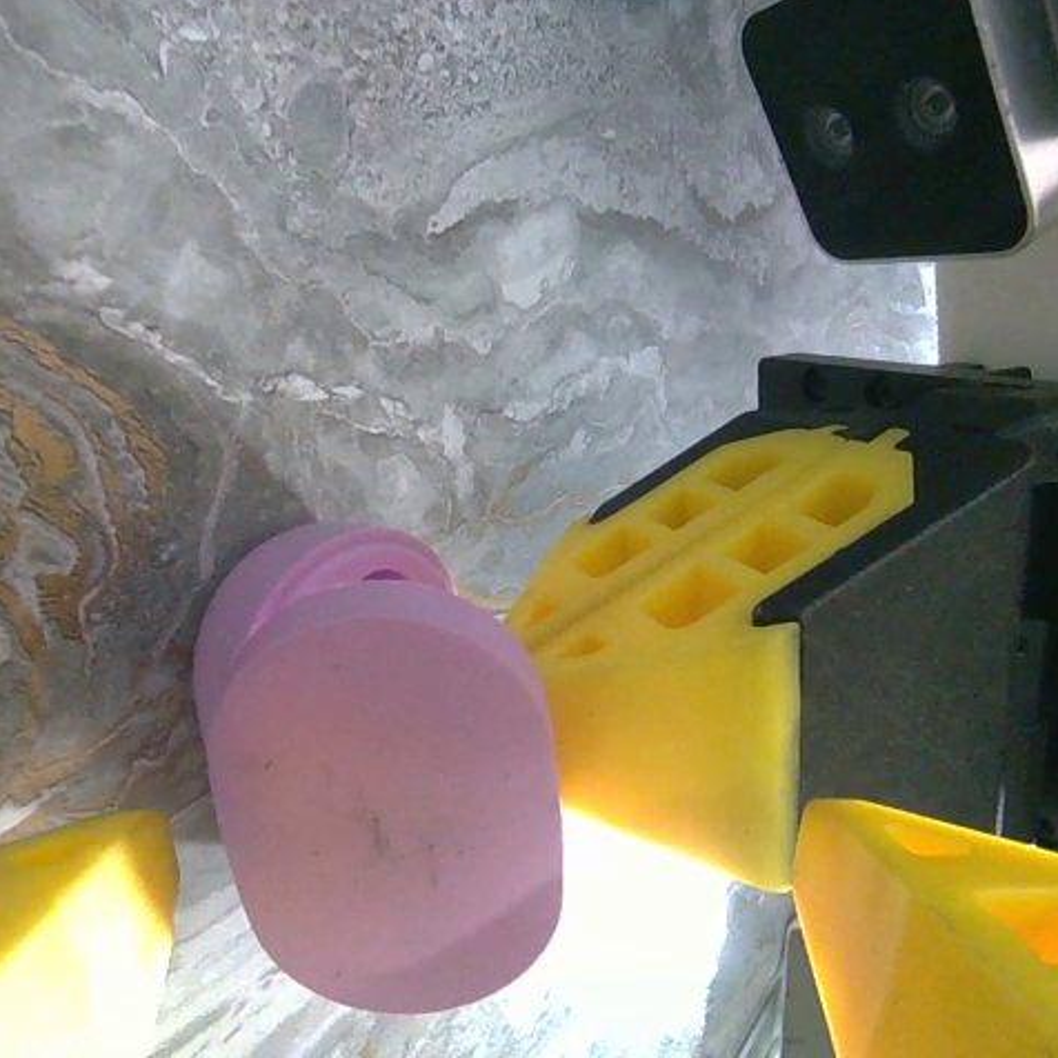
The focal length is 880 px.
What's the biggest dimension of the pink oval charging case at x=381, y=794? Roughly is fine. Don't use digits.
Sixty millimetres

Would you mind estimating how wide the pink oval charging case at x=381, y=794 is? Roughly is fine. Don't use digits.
Thirty-nine millimetres

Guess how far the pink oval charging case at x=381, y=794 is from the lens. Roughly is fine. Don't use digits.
Ninety-six millimetres

